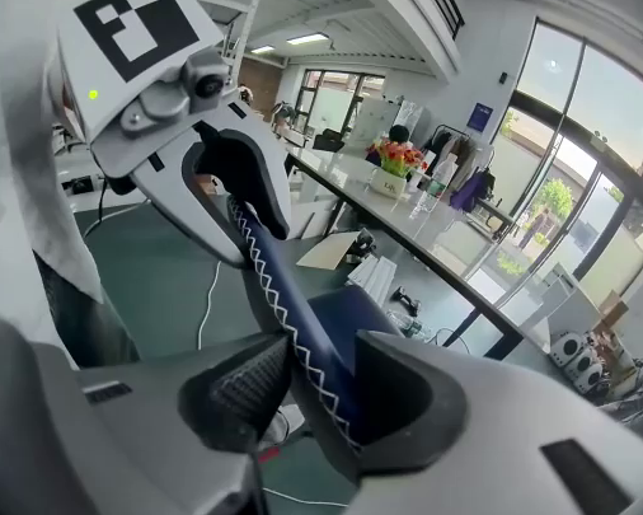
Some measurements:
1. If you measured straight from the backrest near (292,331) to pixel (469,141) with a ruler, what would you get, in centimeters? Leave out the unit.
359
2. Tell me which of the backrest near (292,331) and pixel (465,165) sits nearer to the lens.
backrest near (292,331)
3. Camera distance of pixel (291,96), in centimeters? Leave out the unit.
509
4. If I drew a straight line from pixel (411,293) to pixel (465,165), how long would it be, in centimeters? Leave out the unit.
234
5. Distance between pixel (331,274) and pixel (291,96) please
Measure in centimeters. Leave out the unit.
675
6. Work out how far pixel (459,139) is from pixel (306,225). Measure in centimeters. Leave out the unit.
288
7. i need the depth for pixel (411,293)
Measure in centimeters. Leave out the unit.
151
